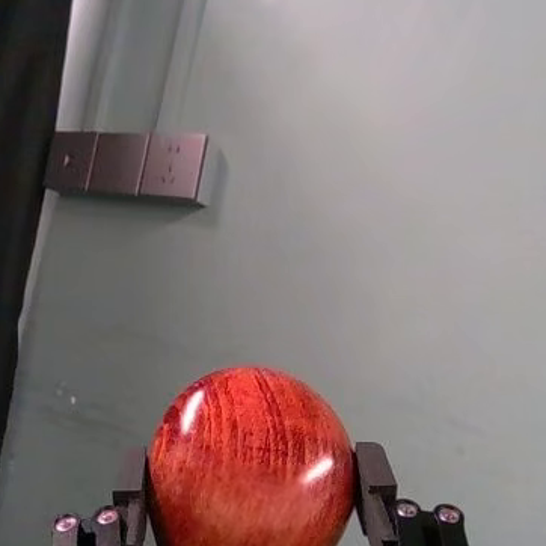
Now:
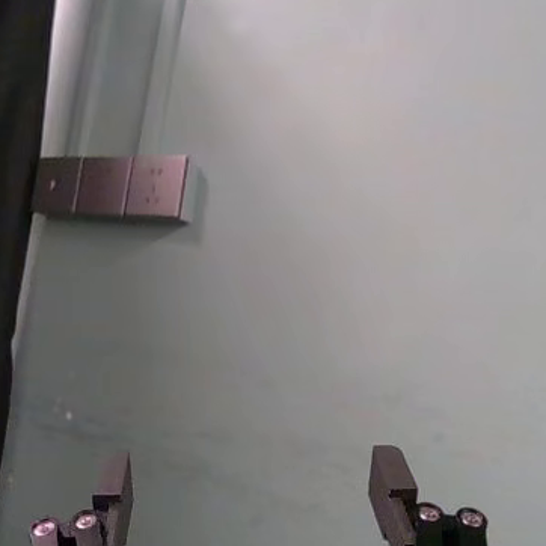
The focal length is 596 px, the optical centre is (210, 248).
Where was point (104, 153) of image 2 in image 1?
[121, 128]
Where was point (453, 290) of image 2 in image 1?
[485, 290]
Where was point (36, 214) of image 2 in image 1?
[49, 191]
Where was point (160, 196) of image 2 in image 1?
[177, 176]
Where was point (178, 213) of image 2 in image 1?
[195, 195]
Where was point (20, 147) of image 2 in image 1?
[34, 122]
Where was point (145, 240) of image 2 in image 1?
[159, 222]
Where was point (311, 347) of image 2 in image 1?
[328, 343]
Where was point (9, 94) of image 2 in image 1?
[25, 64]
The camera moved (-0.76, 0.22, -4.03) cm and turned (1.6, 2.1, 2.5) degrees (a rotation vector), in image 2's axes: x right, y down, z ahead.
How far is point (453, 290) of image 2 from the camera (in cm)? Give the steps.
Match in image 1: (485, 290)
Lens distortion: small
Without the rotation = (485, 290) rotated by (-1.6, -2.1, -2.5) degrees = (461, 295)
Disparity in x = 461 − 453 = 8 px, too small to triangulate
Depth ≈ 66.6 cm
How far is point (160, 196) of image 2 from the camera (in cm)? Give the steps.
Match in image 1: (177, 176)
Lens distortion: small
Without the rotation = (177, 176) rotated by (-1.6, -2.1, -2.5) degrees = (152, 195)
Disparity in x = 152 − 160 = -8 px, too small to triangulate
Depth ≈ 79.5 cm
